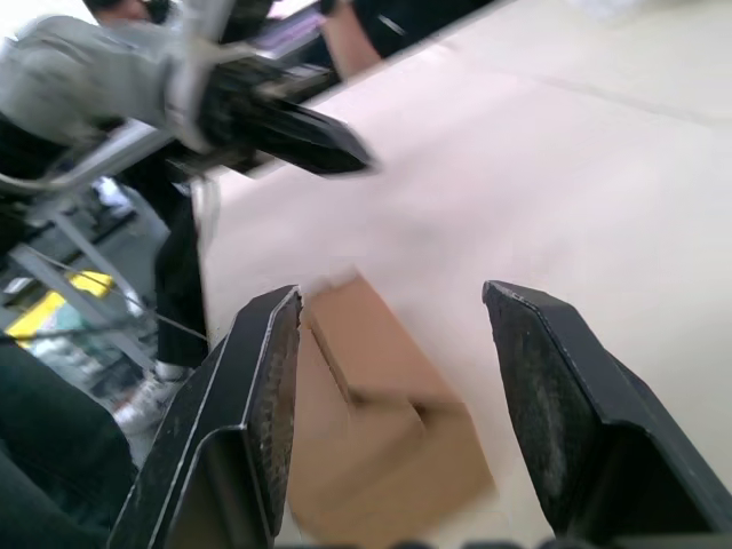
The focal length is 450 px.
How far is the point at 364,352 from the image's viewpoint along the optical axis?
0.180 metres

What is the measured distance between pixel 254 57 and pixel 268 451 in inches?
9.47

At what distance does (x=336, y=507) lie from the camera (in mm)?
145

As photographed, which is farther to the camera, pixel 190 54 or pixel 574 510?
pixel 190 54

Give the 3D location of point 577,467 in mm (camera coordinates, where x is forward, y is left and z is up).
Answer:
(61, -30, -28)

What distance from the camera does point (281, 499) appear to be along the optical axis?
0.239ft

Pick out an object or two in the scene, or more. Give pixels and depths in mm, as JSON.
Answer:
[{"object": "box", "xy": [382, 435], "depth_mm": 150}]

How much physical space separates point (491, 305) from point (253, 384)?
0.058 m

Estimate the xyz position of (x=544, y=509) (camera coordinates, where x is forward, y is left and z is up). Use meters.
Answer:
(0.071, -0.030, -0.039)

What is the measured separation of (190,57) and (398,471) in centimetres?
22.5

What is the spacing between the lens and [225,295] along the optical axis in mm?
381

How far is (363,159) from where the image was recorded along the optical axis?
23.0cm

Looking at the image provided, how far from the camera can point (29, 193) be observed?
1.007ft

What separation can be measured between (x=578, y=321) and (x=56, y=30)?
335 mm

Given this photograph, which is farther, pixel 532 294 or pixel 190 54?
pixel 190 54

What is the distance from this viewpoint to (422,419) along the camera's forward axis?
0.151 m

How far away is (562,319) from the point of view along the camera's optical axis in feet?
0.234

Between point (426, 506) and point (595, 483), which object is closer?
point (595, 483)
